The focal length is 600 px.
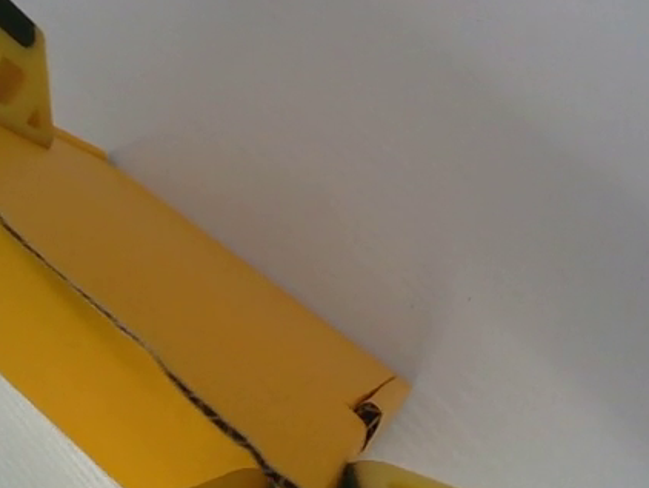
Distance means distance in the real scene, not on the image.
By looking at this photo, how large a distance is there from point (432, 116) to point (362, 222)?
4.4 centimetres

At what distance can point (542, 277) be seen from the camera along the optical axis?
19.9 centimetres

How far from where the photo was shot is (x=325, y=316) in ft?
0.690

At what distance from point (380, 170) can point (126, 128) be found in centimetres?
10.1

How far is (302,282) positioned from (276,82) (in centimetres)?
7.5

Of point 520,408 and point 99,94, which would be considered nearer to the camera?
point 520,408

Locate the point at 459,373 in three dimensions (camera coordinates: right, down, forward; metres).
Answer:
(0.045, 0.043, 0.200)

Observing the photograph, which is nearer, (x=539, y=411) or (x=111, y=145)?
(x=539, y=411)

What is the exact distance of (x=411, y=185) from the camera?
211mm

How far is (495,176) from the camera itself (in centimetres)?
20.6

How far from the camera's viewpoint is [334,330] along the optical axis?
0.204m

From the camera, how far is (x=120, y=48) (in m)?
0.239

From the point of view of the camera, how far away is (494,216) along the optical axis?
0.204m

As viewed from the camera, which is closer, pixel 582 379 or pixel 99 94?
pixel 582 379

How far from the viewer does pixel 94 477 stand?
8.51 inches

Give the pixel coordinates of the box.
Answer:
(165, 313)

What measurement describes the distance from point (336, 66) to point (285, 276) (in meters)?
0.078

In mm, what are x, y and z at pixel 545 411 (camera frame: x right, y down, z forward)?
(71, 54, 194)
